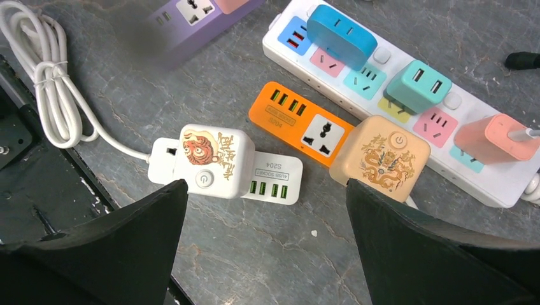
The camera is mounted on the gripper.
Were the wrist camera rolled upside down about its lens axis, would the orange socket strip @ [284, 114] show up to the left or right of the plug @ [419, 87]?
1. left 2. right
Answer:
2. right
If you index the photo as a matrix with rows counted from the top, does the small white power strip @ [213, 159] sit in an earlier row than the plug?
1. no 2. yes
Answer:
1. no
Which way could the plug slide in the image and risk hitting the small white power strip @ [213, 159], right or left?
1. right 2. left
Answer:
2. left
